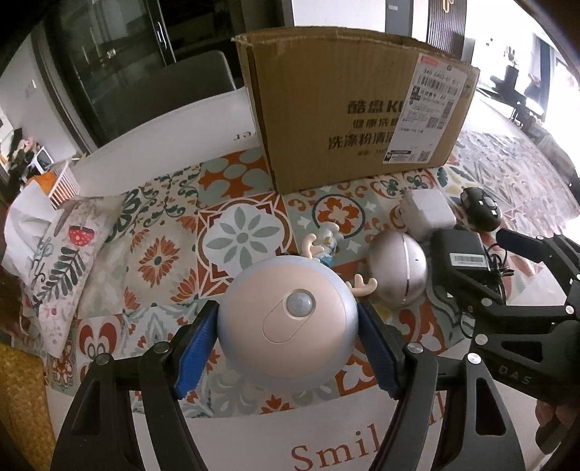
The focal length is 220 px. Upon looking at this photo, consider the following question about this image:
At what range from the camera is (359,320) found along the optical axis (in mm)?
103

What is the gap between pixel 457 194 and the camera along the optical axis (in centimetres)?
21.1

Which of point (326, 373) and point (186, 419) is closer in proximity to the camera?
point (326, 373)

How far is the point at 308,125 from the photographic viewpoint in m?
0.16

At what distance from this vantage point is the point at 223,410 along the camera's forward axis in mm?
128

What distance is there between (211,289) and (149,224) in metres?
0.13

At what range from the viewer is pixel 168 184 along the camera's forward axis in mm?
262

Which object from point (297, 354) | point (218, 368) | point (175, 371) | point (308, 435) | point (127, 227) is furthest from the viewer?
point (127, 227)

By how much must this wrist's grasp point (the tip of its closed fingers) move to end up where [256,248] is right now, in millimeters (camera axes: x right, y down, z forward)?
(-27, -33, 66)

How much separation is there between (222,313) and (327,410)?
0.10m

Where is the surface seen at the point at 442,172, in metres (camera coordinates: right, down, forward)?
(0.204, -0.098, 0.231)

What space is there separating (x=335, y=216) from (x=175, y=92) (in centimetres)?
55.2

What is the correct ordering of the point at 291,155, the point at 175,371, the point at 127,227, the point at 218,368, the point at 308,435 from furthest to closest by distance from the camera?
the point at 127,227 → the point at 291,155 → the point at 218,368 → the point at 308,435 → the point at 175,371

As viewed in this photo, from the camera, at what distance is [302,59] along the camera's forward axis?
0.11 m

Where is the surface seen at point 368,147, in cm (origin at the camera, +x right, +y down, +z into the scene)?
(7.7, -9.5, 18.8)

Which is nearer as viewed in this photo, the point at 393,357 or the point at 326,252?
the point at 393,357

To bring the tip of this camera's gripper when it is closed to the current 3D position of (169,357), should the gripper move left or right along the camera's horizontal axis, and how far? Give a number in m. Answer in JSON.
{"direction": "left", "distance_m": 0.043}

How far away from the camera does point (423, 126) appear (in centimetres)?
17.3

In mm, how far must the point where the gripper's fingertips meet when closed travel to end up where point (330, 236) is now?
62

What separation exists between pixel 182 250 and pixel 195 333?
5.50 inches

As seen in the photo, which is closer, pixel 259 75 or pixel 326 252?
pixel 259 75

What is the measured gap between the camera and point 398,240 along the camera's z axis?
0.507 ft

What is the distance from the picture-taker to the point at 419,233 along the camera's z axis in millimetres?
172

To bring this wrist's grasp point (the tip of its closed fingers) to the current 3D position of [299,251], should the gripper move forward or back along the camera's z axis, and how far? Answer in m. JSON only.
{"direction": "forward", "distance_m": 0.060}

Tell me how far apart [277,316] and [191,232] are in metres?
0.16

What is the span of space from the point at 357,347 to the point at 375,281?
0.06 m

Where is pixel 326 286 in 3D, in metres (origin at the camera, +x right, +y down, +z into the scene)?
(0.018, 0.018, 0.101)
